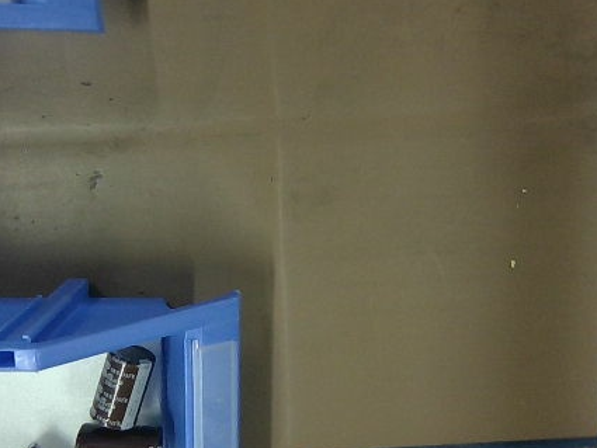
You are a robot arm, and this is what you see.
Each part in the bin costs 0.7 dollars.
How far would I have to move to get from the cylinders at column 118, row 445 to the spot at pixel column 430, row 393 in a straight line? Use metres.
0.218 m
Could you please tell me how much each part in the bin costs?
0.7 dollars
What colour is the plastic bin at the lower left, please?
The plastic bin is blue.
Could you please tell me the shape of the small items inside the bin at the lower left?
They are cylindrical.
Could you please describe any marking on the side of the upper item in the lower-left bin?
It has small, light-coloured printing and a pale stripe along its dark brown side.
